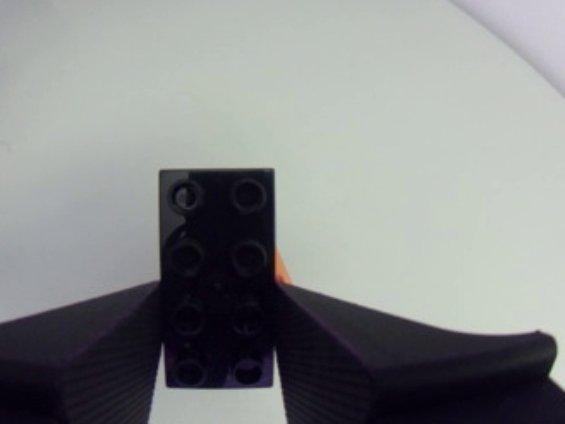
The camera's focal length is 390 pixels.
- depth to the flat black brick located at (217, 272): 10.3 centimetres
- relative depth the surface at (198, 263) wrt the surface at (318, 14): -28.6 centimetres
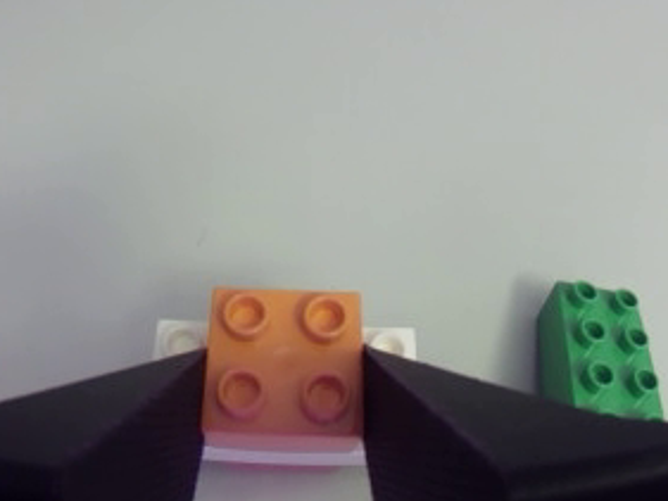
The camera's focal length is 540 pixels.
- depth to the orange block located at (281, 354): 10.8 centimetres
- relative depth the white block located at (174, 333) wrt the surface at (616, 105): -11.2 centimetres
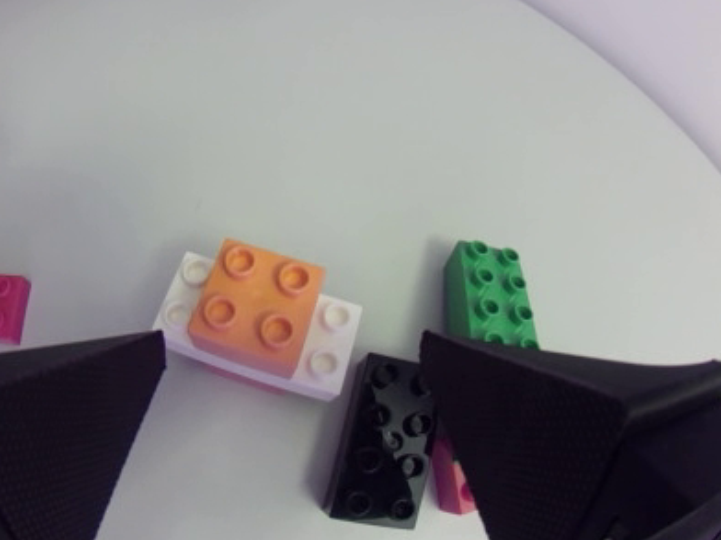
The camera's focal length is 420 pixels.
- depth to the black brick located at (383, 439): 14.0 centimetres
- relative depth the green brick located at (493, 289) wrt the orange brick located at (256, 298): 5.6 centimetres
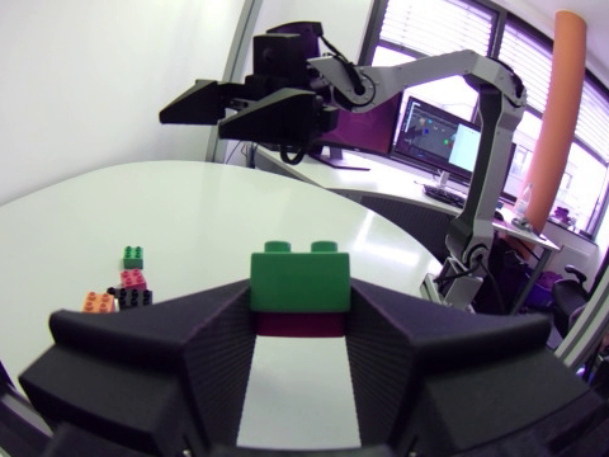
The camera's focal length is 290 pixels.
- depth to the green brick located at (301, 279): 9.2 centimetres
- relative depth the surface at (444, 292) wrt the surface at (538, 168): -104.8 centimetres
